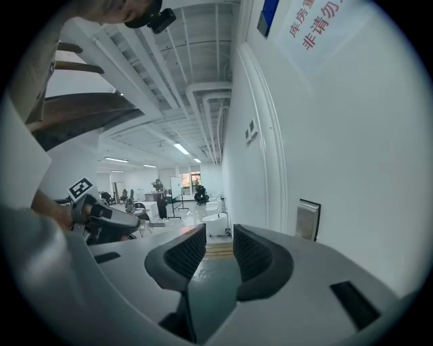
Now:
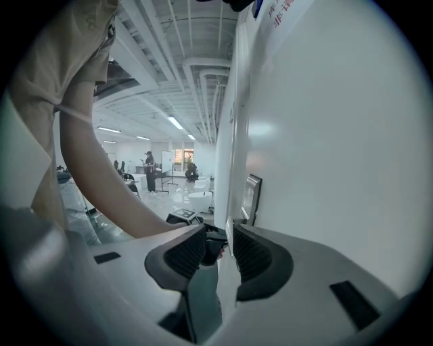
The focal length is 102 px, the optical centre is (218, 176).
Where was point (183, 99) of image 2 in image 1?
[186, 125]
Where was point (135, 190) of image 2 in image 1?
[147, 218]
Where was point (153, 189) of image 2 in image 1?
[165, 216]
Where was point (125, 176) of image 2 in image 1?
[136, 205]
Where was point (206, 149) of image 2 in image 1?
[212, 169]
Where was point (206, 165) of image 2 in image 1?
[214, 185]
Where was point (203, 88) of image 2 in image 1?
[207, 112]
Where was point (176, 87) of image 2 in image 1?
[181, 114]
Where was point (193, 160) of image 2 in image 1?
[201, 182]
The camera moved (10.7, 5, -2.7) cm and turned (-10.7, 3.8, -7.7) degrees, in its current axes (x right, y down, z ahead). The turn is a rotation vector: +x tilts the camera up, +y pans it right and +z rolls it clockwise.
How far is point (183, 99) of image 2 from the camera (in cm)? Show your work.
In image 1: (186, 125)
Lens distortion: too large to triangulate
Depth ≈ 187.3 cm
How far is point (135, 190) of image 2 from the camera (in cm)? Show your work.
In image 1: (147, 218)
Lens distortion: too large to triangulate
Depth ≈ 268.6 cm
